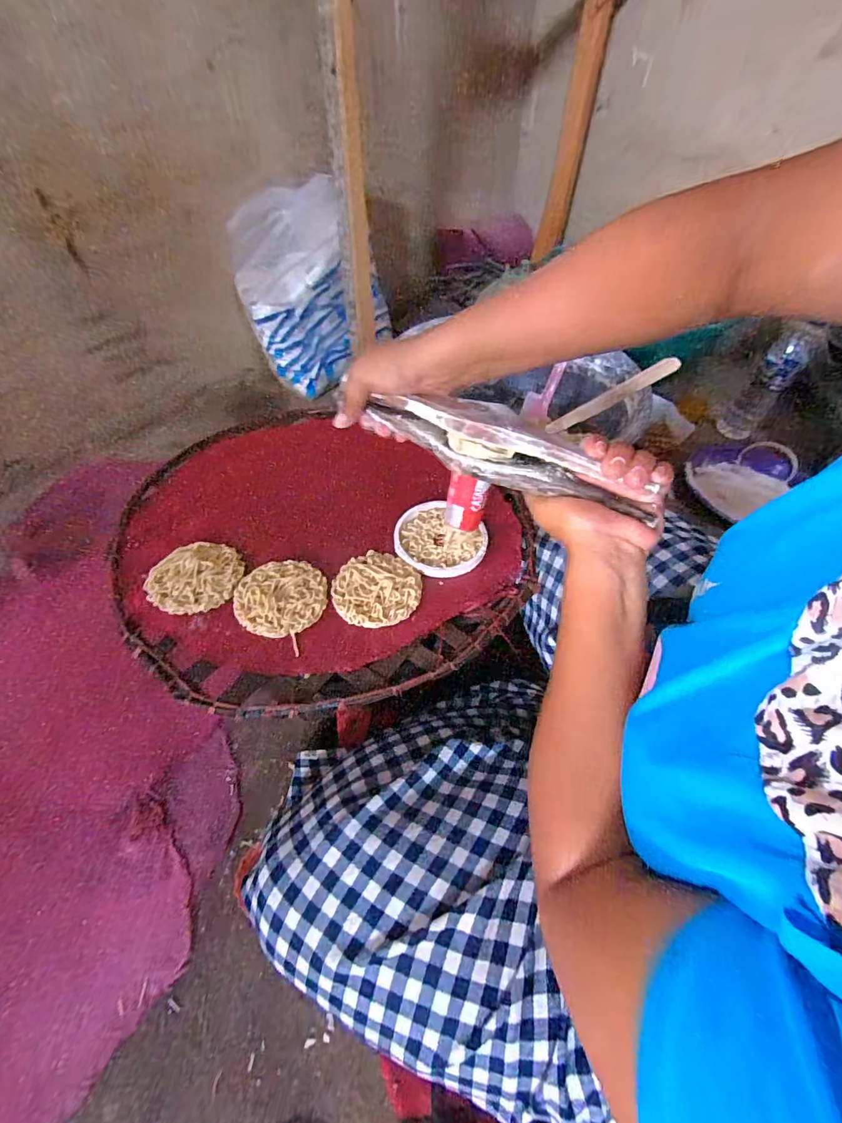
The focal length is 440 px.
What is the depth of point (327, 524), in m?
0.41
